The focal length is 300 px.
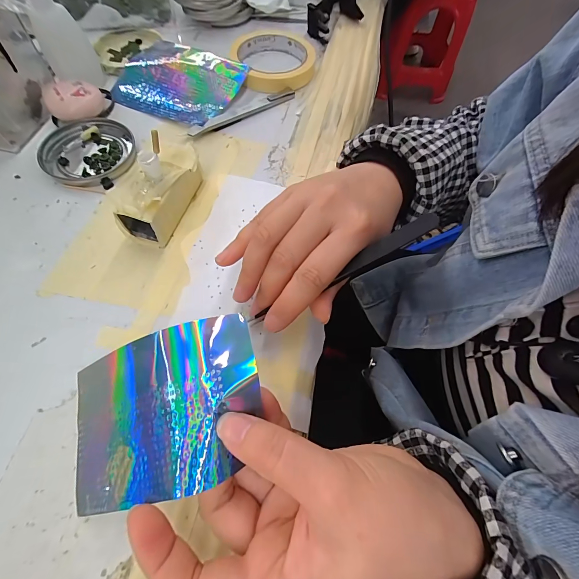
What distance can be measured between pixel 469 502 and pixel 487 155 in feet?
0.895

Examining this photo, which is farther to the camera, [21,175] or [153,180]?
[21,175]

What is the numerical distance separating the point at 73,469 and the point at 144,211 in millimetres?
164

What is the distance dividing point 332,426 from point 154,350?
0.224 metres

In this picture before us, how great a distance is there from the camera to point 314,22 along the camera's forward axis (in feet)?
1.227

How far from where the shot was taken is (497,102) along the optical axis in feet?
0.840

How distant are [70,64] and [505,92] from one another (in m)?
0.415

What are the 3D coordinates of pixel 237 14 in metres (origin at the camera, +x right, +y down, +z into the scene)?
(-0.067, -0.352, 0.381)

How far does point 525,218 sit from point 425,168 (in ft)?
0.239

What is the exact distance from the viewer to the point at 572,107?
171 mm

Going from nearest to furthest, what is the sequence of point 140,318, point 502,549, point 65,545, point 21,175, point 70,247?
point 502,549 < point 65,545 < point 140,318 < point 70,247 < point 21,175

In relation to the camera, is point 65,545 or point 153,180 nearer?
point 65,545

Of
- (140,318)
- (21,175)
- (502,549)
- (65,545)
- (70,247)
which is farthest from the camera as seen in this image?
(21,175)

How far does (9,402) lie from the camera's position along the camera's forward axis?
7.21 inches

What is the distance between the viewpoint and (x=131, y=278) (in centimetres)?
22.3

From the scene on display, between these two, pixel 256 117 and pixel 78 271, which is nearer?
pixel 78 271

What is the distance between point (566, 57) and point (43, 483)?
405 mm

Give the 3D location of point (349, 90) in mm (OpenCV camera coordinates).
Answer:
(67, -222, 333)

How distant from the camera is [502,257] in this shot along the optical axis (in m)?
0.197

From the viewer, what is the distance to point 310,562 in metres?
0.117

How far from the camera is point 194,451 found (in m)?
0.135

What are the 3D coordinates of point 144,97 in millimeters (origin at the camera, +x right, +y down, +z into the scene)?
(-153, -202, 315)

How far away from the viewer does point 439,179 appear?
8.95 inches
